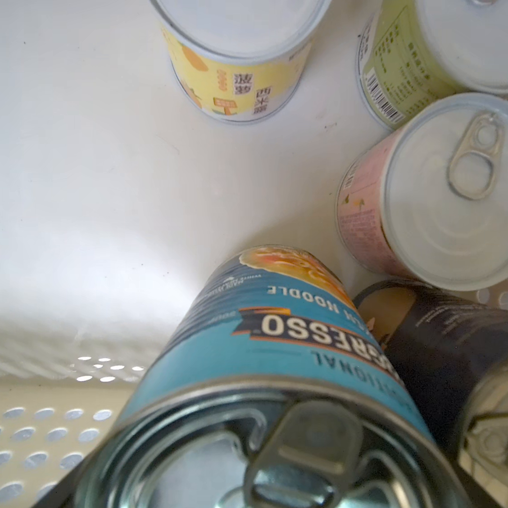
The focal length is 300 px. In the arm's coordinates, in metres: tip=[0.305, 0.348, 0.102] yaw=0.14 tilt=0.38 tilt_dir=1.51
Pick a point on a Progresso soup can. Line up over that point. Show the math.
Progresso soup can: pixel (267, 336)
Going straight down, the gripper lands at: (249, 343)
Gap right in the image ≈ -0.001 m
Gap up in the image ≈ 0.038 m
Image right, in the arm's axes = (cos(yaw), sin(yaw)) = (cos(0.14), sin(0.14)) = (0.990, 0.140)
Image up, in the arm's axes = (-sin(yaw), cos(yaw)) = (-0.140, 0.990)
Move = gap right × image right + gap up × image up = -0.001 × (0.990, 0.140) + 0.038 × (-0.140, 0.990) = (-0.006, 0.037) m
Goal = tip + move = (0.305, 0.348) + (-0.006, 0.037) = (0.299, 0.385) m
Length of the move = √((-0.006)² + 0.037²) = 0.037 m
Lined up before the move (within 0.02 m)? 0.037 ≥ 0.02, so no
